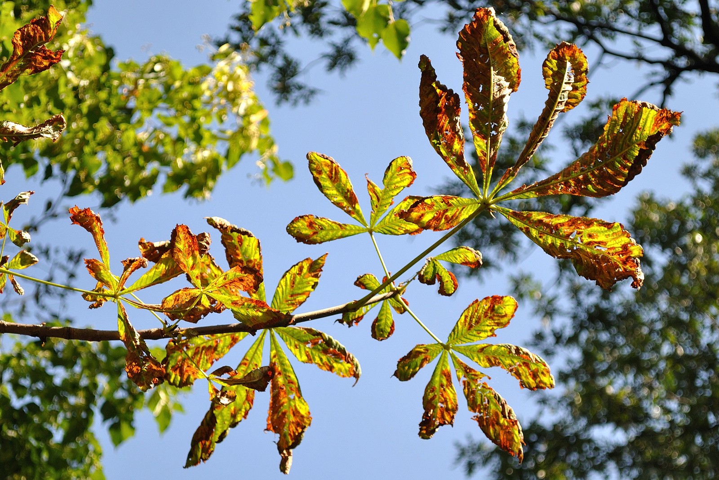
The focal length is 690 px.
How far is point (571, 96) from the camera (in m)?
0.645
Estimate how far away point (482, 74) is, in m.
0.640
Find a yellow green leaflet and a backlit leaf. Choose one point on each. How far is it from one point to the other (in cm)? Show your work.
Yellow green leaflet: pixel (488, 82), depth ≈ 64.1 cm
Backlit leaf: pixel (610, 153), depth ≈ 62.2 cm
Difference in the image plane ≈ 12.6 cm
Depth difference = 64.1 - 62.2 = 1.9 cm
Distance = √(difference in the image plane² + depth difference²) = √(12.6² + 1.9²) = 12.7 cm
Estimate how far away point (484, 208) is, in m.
0.656
